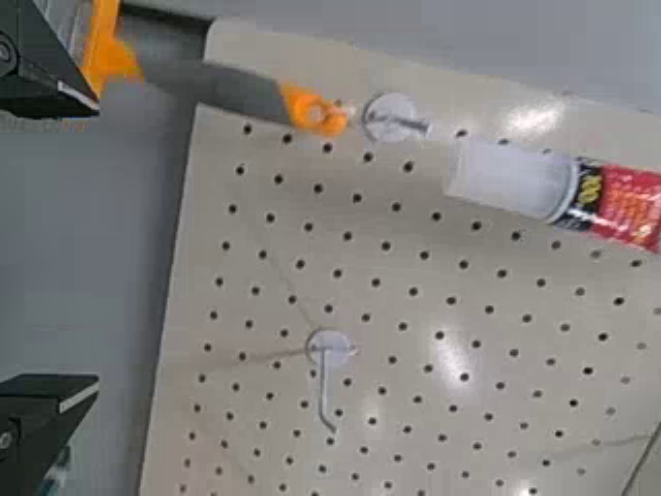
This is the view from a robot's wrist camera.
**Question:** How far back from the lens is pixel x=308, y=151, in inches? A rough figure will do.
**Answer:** 12

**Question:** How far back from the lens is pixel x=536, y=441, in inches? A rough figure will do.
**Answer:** 14

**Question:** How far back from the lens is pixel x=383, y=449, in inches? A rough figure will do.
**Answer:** 15

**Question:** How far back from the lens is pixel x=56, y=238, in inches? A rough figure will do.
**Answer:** 15

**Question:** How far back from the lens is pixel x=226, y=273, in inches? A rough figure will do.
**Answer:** 13

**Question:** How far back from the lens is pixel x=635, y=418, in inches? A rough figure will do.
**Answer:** 14

